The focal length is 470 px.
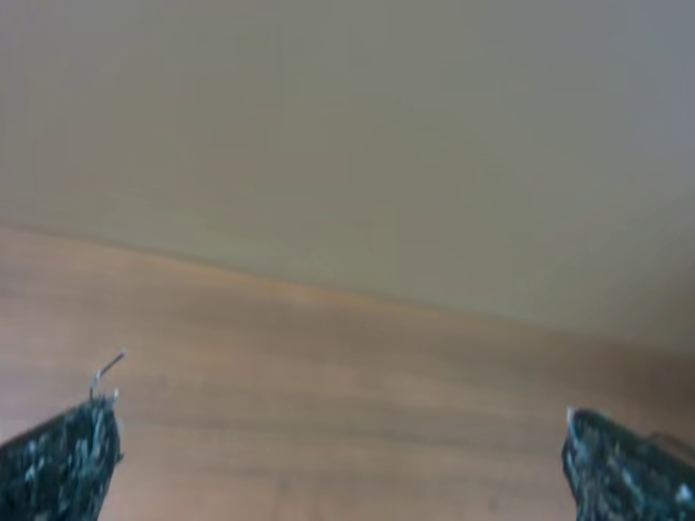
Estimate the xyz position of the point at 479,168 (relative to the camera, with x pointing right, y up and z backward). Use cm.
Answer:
(16.0, 11.1, -56.6)

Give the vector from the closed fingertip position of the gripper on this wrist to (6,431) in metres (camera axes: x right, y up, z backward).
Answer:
(-0.266, -0.100, -0.269)

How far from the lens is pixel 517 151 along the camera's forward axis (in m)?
0.557

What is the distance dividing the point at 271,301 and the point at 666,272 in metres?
0.577

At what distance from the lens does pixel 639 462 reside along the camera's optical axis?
73 mm

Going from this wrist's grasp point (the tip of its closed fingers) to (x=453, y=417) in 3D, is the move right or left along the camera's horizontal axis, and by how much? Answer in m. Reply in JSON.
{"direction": "right", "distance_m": 0.119}

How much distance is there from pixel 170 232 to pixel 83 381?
8.46 inches

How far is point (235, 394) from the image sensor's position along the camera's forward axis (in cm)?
45.9

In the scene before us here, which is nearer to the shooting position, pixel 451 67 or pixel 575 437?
pixel 575 437

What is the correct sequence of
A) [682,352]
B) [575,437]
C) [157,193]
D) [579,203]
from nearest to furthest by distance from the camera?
[575,437] → [157,193] → [579,203] → [682,352]

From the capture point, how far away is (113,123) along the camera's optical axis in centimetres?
49.9

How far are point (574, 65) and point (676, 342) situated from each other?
0.538 metres

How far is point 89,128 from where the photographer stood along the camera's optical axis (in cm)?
49.9

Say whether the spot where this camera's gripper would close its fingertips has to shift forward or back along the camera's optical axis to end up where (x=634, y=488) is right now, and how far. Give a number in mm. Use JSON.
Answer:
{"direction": "back", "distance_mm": 21}

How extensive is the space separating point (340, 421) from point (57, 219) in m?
0.408

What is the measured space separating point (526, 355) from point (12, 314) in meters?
0.625

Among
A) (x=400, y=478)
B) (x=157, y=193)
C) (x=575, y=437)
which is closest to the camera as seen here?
(x=575, y=437)

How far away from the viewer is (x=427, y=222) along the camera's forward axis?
603 millimetres

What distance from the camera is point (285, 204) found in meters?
0.572

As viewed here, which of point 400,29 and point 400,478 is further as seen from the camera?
point 400,29

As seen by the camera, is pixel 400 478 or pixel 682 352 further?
pixel 682 352

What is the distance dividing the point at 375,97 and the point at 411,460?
0.377 m

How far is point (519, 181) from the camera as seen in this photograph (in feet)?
1.906

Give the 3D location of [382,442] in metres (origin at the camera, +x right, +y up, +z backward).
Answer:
(0.035, -0.181, -0.467)

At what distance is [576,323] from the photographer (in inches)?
28.77

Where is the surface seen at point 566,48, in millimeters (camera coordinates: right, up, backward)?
(233, 226, -496)

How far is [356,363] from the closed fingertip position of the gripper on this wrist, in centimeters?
46.0
